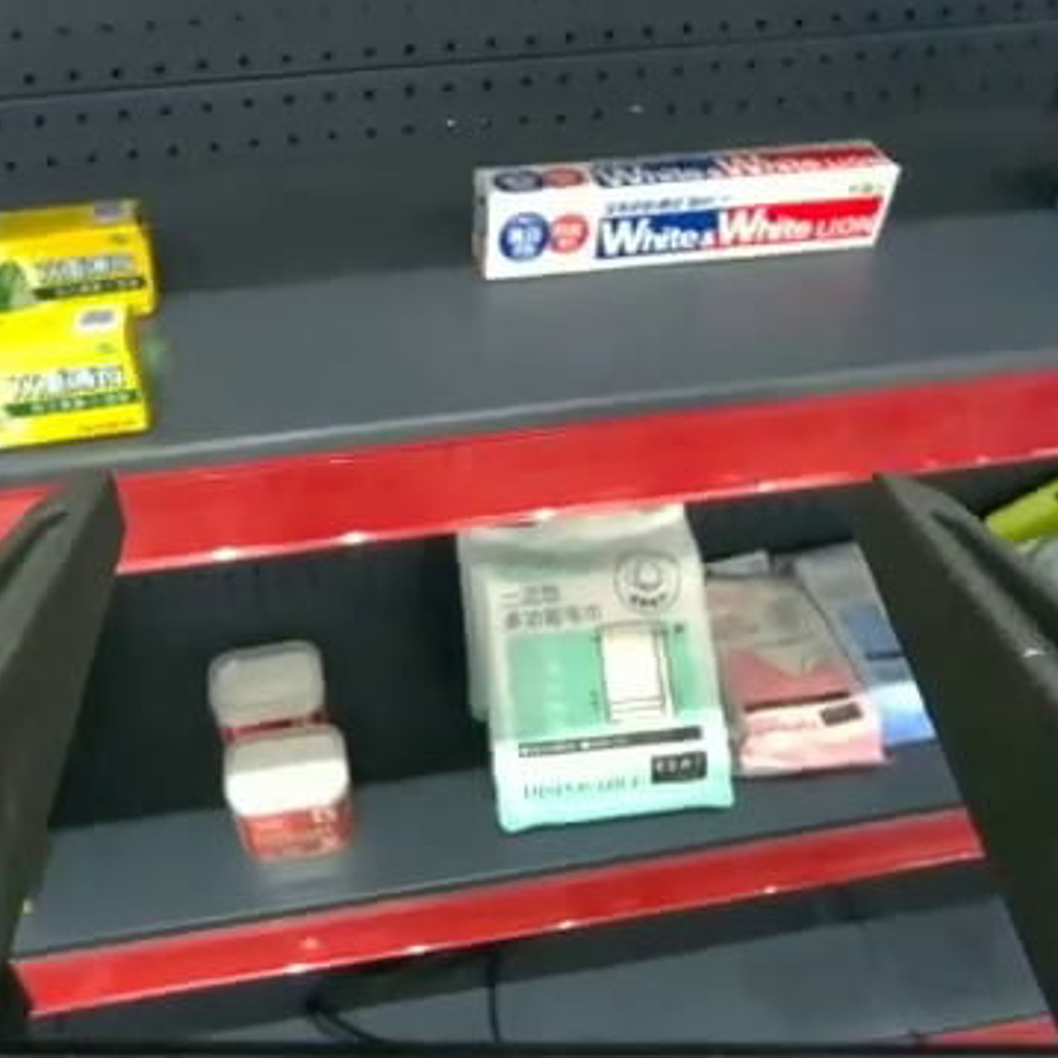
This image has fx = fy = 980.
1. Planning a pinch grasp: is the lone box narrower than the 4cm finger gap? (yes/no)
no
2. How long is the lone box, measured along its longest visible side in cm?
21.0
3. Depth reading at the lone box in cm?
47.6
